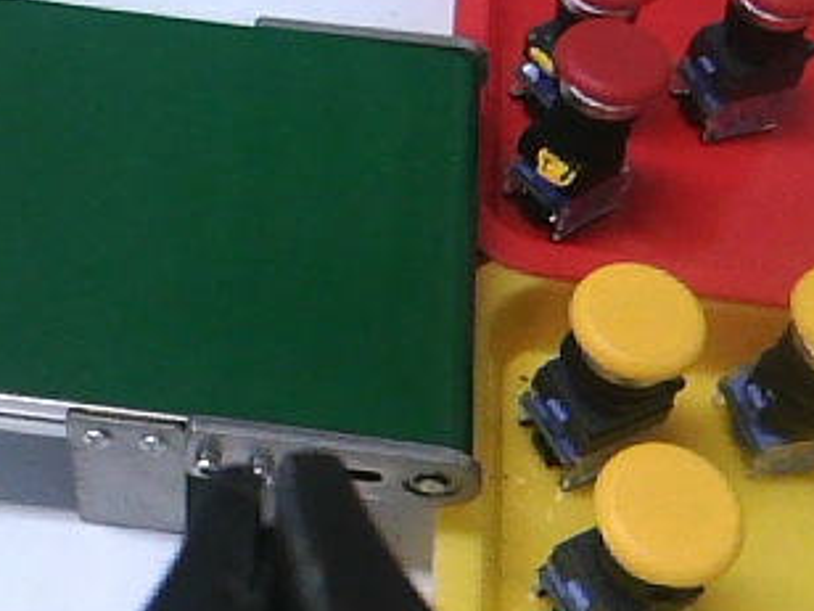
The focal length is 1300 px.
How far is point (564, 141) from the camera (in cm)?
44.6
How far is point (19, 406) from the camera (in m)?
0.357
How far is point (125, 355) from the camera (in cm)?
36.3
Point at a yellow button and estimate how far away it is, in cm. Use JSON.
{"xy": [672, 522], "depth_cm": 33.2}
